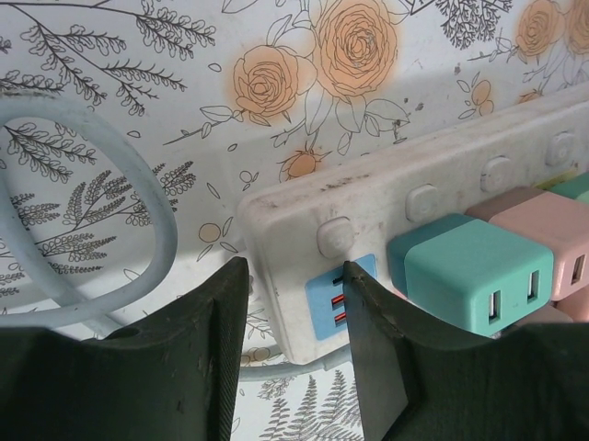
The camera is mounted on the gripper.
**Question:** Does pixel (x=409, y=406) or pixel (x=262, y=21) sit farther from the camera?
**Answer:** Pixel (x=262, y=21)

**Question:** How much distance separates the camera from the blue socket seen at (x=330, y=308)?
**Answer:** Approximately 15.5 cm

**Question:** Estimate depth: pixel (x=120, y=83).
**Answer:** Approximately 12.1 cm

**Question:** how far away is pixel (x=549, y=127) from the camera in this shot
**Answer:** Approximately 16.8 cm

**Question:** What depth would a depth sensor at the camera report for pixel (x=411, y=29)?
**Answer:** Approximately 15.5 cm

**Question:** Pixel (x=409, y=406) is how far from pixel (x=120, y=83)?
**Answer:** Approximately 12.6 cm

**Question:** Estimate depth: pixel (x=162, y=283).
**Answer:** Approximately 15.4 cm

